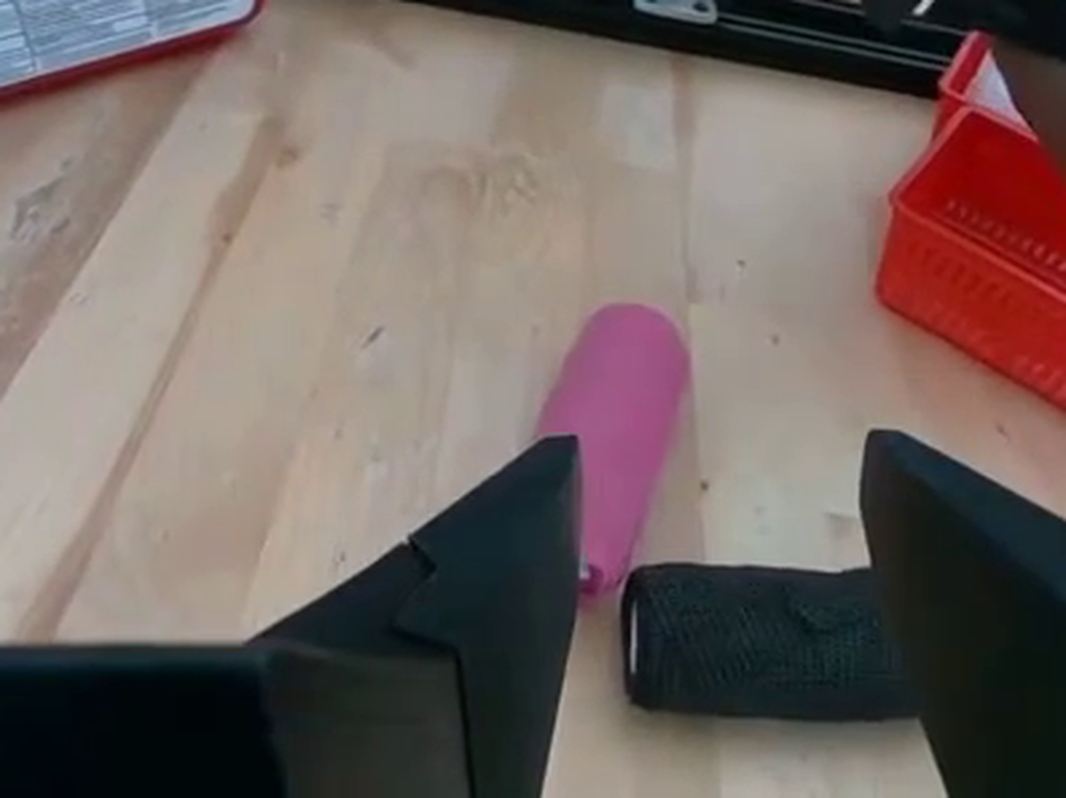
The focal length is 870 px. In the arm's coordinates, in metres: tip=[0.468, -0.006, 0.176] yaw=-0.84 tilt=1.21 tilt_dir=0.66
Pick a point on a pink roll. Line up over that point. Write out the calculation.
Pink roll: at (618, 436)
Where the gripper would land: below the picture
Error right in the picture ~ 0.006 m
Error up in the picture ~ 0.116 m
Picture right, in the arm's axes = (cos(yaw), sin(yaw)) = (cos(-0.84), sin(-0.84)) = (0.667, -0.745)
Picture up, in the arm's axes = (-sin(yaw), cos(yaw)) = (0.745, 0.667)
Move = error right * picture right + error up * picture up = 0.006 * (0.667, -0.745) + 0.116 * (0.745, 0.667) = (0.090, 0.073) m
Goal = tip + move = (0.468, -0.006) + (0.090, 0.073) = (0.558, 0.067) m
Distance to move = sqrt(0.090**2 + 0.073**2) = 0.116 m
Already lined up (within 0.02 m)? 0.116 >= 0.02, so no
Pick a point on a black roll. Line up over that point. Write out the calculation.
Black roll: at (766, 635)
Where the gripper would land: below the picture
Error right in the picture ~ 0.050 m
Error up in the picture ~ 0.054 m
Picture right, in the arm's axes = (cos(yaw), sin(yaw)) = (cos(-0.84), sin(-0.84)) = (0.667, -0.745)
Picture up, in the arm's axes = (-sin(yaw), cos(yaw)) = (0.745, 0.667)
Move = error right * picture right + error up * picture up = 0.050 * (0.667, -0.745) + 0.054 * (0.745, 0.667) = (0.074, -0.001) m
Goal = tip + move = (0.468, -0.006) + (0.074, -0.001) = (0.542, -0.007) m
Distance to move = sqrt(0.074**2 + (-0.001)**2) = 0.074 m
Already lined up (within 0.02 m)? 0.074 >= 0.02, so no
